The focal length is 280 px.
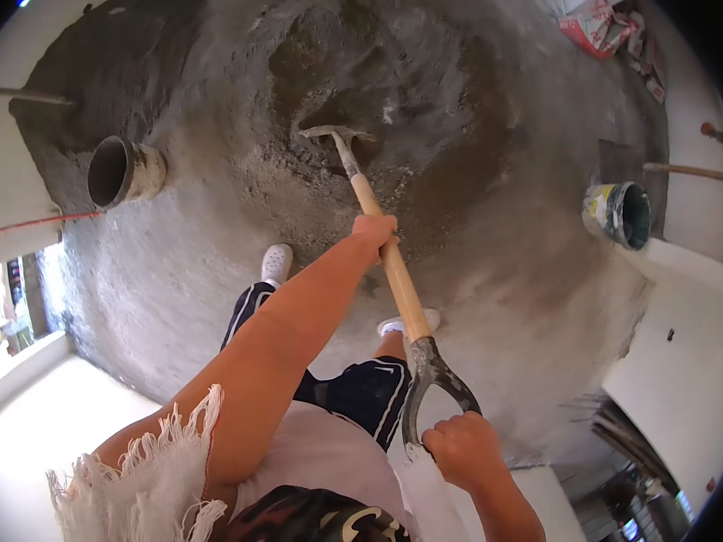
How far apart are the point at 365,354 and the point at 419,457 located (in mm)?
1119

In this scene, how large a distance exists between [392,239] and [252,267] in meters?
0.834

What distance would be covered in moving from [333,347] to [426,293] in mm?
483

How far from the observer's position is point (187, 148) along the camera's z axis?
994mm

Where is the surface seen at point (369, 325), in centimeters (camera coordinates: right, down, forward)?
(3.4, 23.7, 119.3)

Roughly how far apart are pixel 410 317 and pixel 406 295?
0.039 m

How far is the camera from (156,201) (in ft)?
3.407

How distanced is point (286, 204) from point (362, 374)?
678mm

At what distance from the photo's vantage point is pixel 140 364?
129.2 centimetres

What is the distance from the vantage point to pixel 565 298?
1.201 meters

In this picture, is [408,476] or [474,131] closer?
[408,476]

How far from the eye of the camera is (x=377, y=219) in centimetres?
48.6

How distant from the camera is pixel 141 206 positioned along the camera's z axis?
103.0cm

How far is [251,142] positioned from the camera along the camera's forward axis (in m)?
0.921

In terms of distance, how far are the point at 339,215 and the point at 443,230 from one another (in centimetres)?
42.1

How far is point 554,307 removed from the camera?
1.212 m

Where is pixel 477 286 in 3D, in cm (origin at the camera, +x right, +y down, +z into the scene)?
(52.5, 6.1, 117.3)

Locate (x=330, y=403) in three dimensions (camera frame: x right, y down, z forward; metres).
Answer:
(-0.063, 0.279, 0.539)

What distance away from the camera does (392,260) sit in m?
0.469
